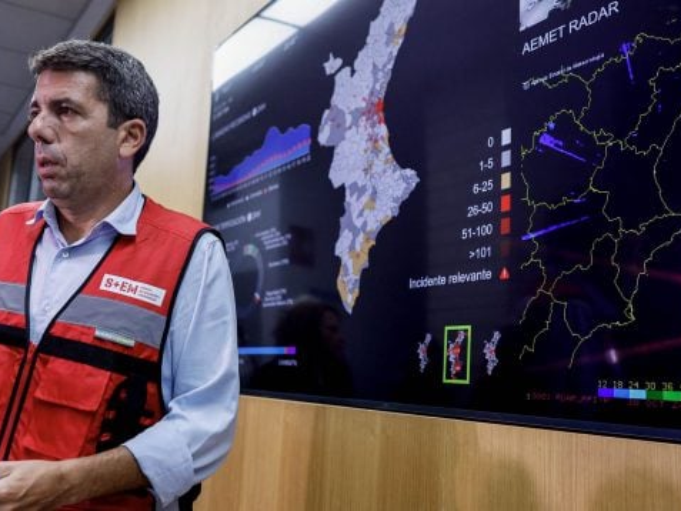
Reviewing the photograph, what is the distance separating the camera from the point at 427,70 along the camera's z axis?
1.54 meters

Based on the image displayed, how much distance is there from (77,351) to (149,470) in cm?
23

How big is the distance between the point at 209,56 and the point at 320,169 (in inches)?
42.4

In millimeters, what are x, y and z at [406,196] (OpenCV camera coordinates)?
(141, -127, 1539)

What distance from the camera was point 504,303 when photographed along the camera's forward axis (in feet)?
4.20

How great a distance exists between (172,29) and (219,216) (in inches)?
48.4

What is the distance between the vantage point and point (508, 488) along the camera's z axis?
1237 millimetres

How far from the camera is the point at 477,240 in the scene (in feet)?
4.43

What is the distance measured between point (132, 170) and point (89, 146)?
0.44ft

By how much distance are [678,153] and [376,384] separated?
2.54ft

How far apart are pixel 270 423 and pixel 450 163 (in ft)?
3.01

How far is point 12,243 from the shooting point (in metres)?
1.28

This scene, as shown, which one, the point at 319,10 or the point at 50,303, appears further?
the point at 319,10

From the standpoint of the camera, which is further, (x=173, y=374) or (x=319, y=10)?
(x=319, y=10)

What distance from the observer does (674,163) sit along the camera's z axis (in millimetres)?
1058

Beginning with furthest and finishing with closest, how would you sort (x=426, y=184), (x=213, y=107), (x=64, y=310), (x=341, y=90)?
(x=213, y=107), (x=341, y=90), (x=426, y=184), (x=64, y=310)

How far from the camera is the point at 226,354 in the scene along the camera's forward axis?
118 centimetres

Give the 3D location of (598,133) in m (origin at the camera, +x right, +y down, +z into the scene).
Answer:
(0.41, -0.20, 1.17)

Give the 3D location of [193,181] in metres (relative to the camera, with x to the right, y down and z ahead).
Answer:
(-0.55, -0.28, 2.64)

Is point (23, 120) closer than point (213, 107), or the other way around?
point (213, 107)

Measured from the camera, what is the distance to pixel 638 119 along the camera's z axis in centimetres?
111

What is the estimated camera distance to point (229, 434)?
117 centimetres

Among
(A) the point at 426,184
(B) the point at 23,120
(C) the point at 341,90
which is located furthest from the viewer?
(B) the point at 23,120
